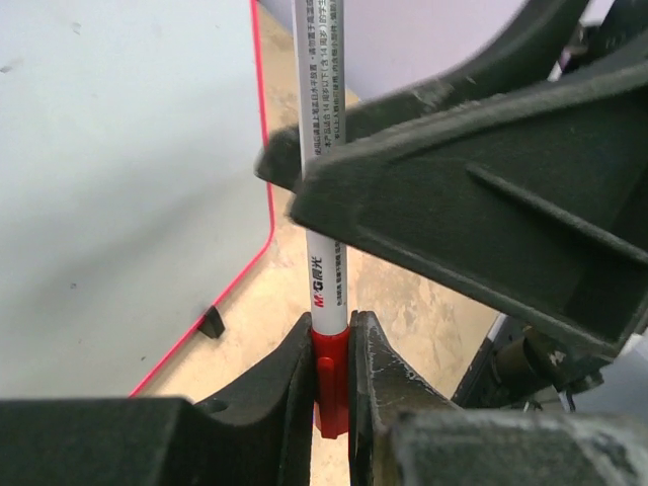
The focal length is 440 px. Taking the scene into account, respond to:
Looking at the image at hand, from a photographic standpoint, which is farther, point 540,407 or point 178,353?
point 540,407

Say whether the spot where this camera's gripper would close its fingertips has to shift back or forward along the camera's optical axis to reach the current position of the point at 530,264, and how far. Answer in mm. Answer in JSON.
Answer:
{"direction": "back", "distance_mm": 57}

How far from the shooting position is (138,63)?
0.260 meters

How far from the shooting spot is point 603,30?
0.128 m

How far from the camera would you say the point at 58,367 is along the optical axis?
27.8cm

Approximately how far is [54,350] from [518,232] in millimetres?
279

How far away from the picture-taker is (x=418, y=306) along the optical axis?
21.34 inches

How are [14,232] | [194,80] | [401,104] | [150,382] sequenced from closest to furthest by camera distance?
[401,104], [14,232], [194,80], [150,382]

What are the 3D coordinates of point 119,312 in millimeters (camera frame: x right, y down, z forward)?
(-138, 47, 309)

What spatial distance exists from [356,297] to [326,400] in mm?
405

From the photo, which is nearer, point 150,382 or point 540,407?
point 150,382

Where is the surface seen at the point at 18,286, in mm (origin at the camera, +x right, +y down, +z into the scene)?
(-157, 22, 239)

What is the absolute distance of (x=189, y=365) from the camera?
0.397 m

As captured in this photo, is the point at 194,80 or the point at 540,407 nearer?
the point at 194,80

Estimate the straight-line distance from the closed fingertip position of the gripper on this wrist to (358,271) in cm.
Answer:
38.9

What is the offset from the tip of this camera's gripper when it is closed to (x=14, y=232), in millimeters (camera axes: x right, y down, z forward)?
(-159, -31, 81)

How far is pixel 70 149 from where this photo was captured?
0.789ft

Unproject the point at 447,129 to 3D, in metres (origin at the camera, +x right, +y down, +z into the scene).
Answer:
(0.023, -0.021, 0.079)

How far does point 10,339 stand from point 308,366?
0.222 metres

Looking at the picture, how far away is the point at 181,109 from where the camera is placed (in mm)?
300

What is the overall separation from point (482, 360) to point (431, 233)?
19.89 inches

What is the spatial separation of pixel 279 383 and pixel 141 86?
0.782 feet

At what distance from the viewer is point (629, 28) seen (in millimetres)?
118

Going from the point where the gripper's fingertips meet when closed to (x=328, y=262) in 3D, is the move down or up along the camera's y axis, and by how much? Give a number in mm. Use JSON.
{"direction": "up", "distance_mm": 21}

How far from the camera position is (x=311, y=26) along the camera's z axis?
0.087m

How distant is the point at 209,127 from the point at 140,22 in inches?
3.46

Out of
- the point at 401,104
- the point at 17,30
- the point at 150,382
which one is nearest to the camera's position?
the point at 401,104
